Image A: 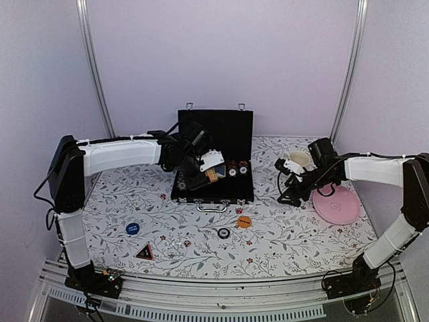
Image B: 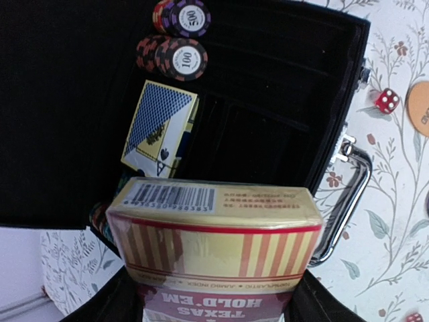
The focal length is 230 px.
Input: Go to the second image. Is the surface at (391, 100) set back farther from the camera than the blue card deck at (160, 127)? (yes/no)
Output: No
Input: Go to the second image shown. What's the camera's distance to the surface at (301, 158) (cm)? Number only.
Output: 16.1
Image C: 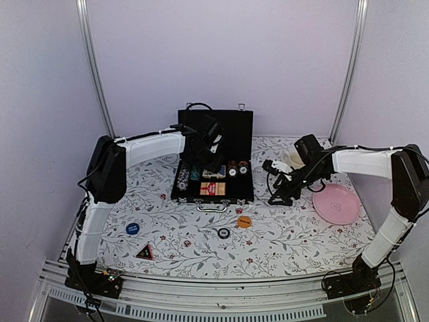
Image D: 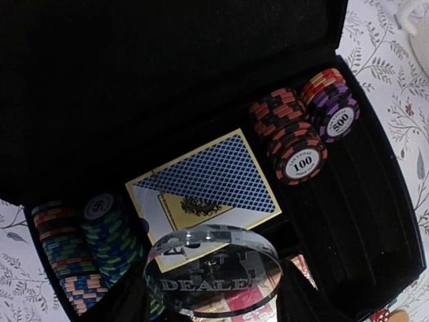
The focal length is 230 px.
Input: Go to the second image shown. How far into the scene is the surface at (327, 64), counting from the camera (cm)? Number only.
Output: 15.7
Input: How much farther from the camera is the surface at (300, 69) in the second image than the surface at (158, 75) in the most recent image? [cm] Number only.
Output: 3.3
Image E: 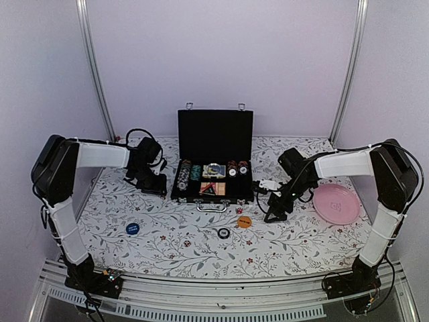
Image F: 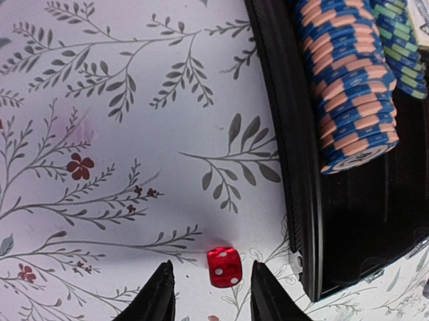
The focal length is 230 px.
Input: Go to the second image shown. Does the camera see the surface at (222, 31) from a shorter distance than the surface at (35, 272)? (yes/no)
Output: Yes
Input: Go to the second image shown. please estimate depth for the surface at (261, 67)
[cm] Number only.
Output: 18.0
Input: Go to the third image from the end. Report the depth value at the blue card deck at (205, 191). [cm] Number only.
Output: 15.1
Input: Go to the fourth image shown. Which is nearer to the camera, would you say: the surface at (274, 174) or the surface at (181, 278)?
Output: surface at (181, 278)
